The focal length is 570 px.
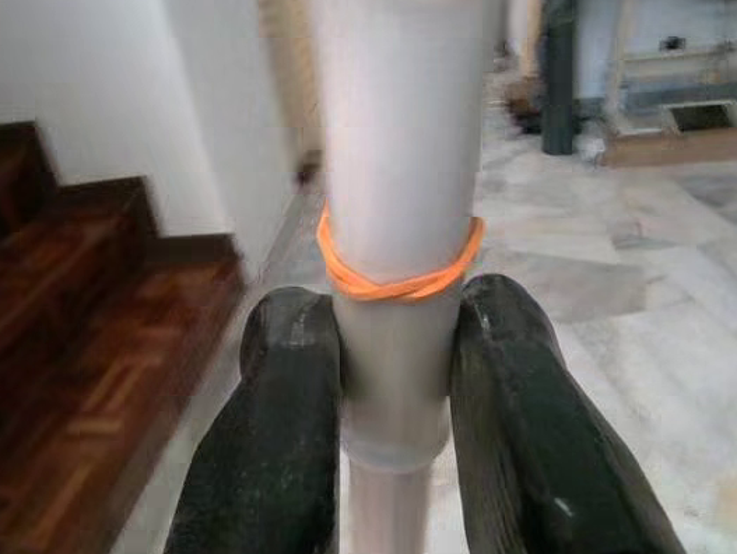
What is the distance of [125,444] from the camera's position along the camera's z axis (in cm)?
86.8

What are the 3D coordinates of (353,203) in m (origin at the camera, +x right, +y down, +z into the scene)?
(-0.002, -0.009, 0.071)

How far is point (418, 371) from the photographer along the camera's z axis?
88mm

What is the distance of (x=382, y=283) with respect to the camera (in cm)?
7.5

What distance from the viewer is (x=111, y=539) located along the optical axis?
0.809 metres

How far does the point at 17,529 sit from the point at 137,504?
0.531ft

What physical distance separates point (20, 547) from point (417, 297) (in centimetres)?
89.8

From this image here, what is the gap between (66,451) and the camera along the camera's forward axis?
864 mm

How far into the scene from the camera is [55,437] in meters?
0.888

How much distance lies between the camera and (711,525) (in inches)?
33.18

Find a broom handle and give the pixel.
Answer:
(397, 116)

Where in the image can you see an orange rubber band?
(397, 280)

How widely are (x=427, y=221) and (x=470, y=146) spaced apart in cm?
1.0

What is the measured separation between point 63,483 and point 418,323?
0.914 meters

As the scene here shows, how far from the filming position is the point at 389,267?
74mm

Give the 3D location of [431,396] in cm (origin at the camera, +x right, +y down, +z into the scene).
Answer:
(1.0, 2.0, 9.4)

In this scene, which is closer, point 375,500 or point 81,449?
point 375,500
